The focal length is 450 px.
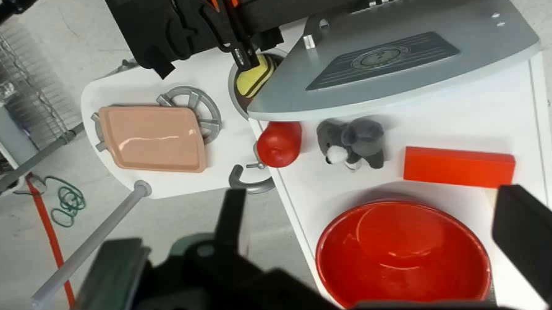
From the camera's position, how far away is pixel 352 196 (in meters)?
0.46

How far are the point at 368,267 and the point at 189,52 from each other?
0.33m

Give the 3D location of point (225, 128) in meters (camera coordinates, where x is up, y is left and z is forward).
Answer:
(0.054, 0.100, 0.916)

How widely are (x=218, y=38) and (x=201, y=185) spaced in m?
0.51

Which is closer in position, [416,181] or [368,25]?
[416,181]

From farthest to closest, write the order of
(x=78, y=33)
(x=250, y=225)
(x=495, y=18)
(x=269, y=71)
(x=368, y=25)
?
1. (x=250, y=225)
2. (x=78, y=33)
3. (x=269, y=71)
4. (x=368, y=25)
5. (x=495, y=18)

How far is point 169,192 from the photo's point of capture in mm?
1040

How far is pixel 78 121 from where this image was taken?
5.306ft

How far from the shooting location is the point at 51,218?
1944mm

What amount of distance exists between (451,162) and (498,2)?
0.18 meters

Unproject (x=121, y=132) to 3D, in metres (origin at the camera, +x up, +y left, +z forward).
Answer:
(0.048, 0.326, 0.972)

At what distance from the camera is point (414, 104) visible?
394 millimetres

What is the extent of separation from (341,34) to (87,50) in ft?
3.77

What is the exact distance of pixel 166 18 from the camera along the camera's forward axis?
1.815 ft

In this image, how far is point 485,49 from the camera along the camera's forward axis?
0.36 m

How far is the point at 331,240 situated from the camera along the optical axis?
0.44m

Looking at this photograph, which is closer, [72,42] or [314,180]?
[314,180]

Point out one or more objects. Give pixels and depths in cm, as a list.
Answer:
- block [459,167]: 39.4 cm
- grey toy [361,137]: 38.3 cm
- panel [391,60]: 40.5 cm
- bowl [403,254]: 47.5 cm
